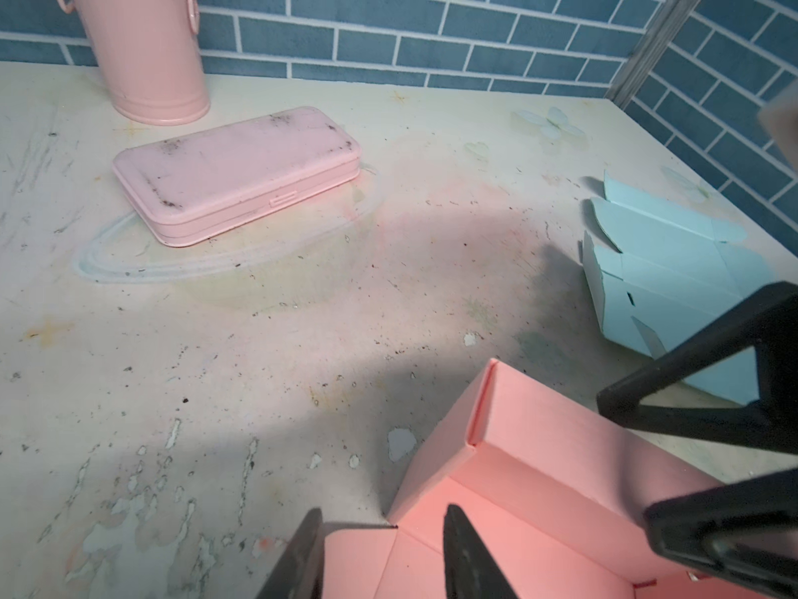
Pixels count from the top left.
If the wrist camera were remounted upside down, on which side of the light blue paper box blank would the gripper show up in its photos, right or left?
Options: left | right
right
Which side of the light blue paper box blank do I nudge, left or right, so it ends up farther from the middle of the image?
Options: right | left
left
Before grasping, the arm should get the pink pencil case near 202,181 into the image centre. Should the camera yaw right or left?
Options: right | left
left
